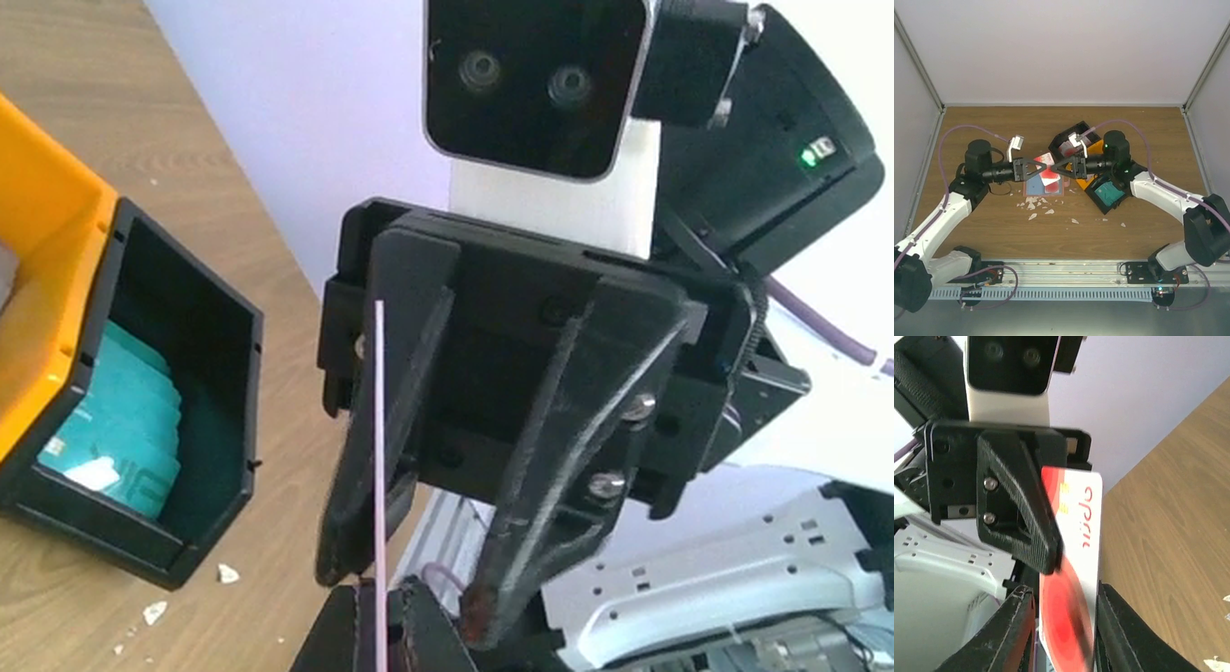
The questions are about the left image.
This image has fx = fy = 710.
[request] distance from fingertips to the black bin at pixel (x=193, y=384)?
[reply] 38.2cm.
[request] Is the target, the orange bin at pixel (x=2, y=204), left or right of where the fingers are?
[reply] Left.
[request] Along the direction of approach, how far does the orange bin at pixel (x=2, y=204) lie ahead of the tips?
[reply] 31.0cm.
